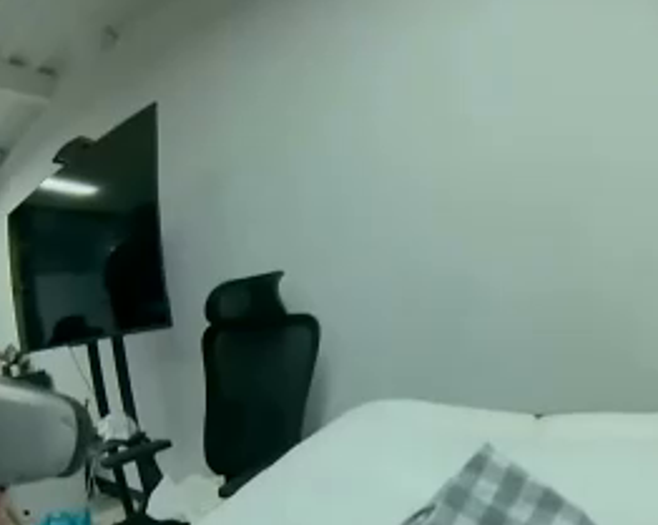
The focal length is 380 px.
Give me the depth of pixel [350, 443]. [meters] About 0.389 meters from the camera.
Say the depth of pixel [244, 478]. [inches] 29.2 inches.
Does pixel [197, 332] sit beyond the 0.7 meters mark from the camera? yes
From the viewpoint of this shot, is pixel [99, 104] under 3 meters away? yes
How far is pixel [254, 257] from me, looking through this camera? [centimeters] 144.8 centimeters or so.
